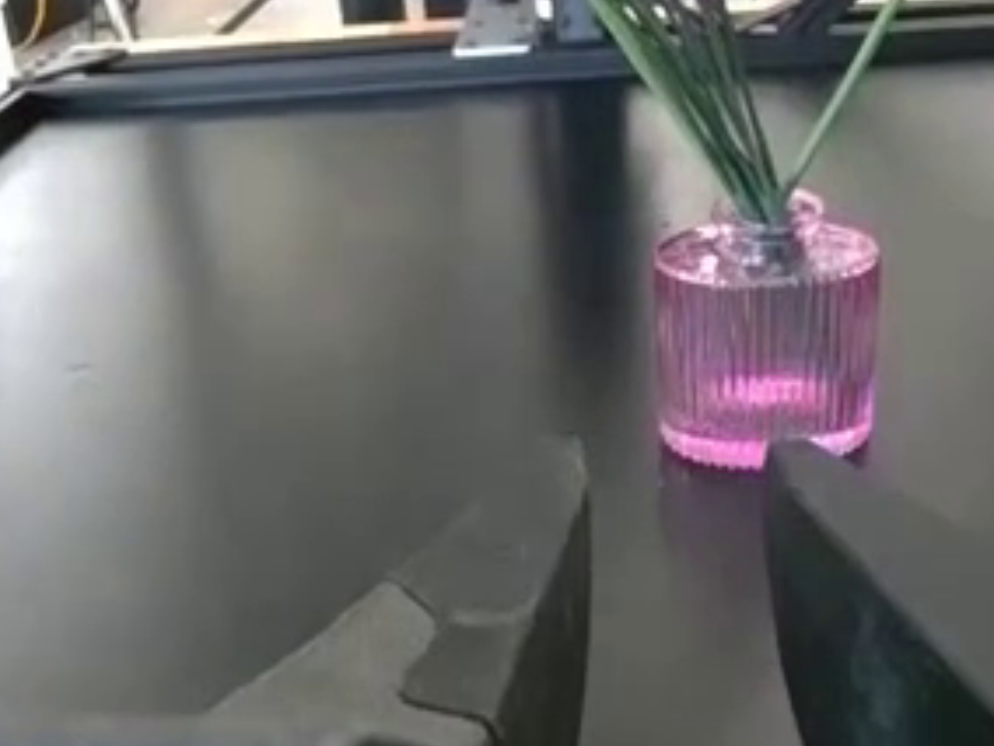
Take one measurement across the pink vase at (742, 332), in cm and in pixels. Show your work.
Physical size ≈ 6.8 cm
Edge pixels: (656, 332), (876, 332)
Size in pixels = 876 - 656 = 220 px
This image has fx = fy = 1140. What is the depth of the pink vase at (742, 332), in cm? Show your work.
Distance = focal length × physical size / size in pixels = 1140 × 6.8 / 220 = 35.2 cm
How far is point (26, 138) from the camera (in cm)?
69.6
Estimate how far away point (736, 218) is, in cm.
33.0
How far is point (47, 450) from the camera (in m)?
0.395
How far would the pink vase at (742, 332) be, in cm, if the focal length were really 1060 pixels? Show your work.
Distance = focal length × physical size / size in pixels = 1060 × 6.8 / 220 = 32.8 cm
